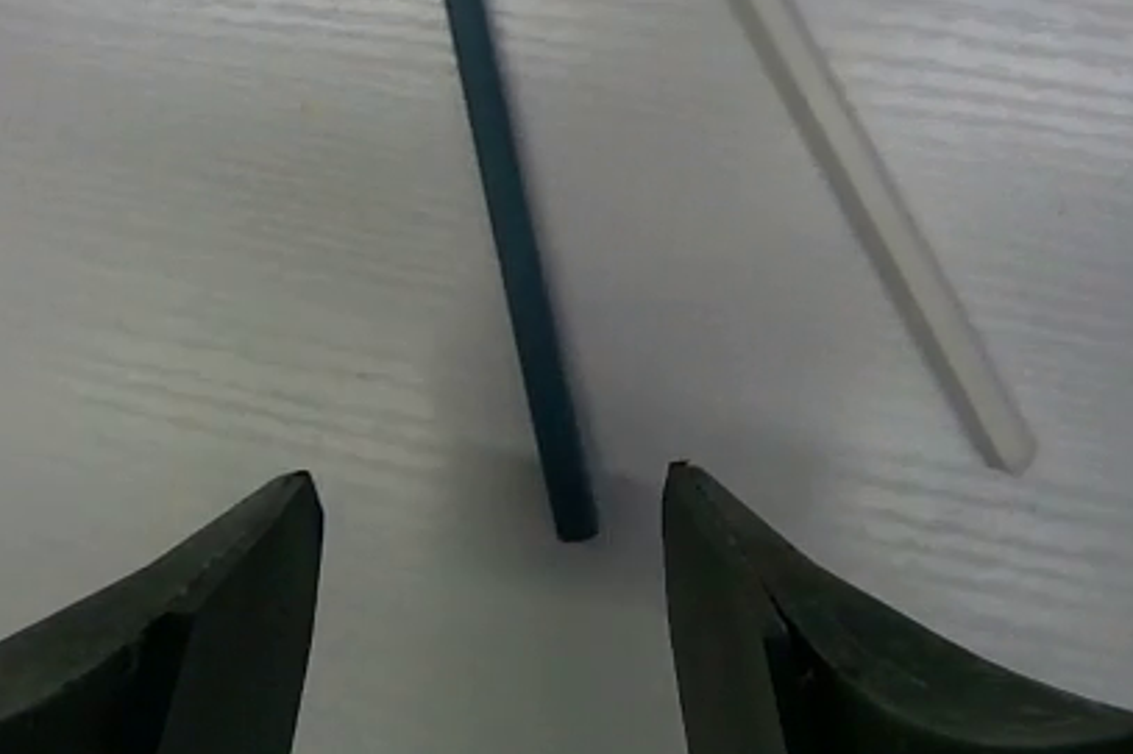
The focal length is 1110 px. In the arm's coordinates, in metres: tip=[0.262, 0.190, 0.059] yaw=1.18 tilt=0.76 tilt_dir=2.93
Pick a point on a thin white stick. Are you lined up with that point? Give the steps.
Thin white stick: pixel (917, 282)
Where the gripper would land if it went straight down: (531, 446)
Offset right in the picture ≈ 0.059 m
Offset up in the picture ≈ 0.027 m
Picture right, in the arm's axes = (cos(yaw), sin(yaw)) = (cos(1.18), sin(1.18)) = (0.381, 0.925)
Picture up, in the arm's axes = (-sin(yaw), cos(yaw)) = (-0.925, 0.381)
Move = offset right × picture right + offset up × picture up = 0.059 × (0.381, 0.925) + 0.027 × (-0.925, 0.381) = (-0.002, 0.065) m
New position = tip + move = (0.262, 0.190) + (-0.002, 0.065) = (0.260, 0.255) m
Distance to move = √((-0.002)² + 0.065²) = 0.065 m
Lined up (within 0.02 m)? 0.065 ≥ 0.02, so no
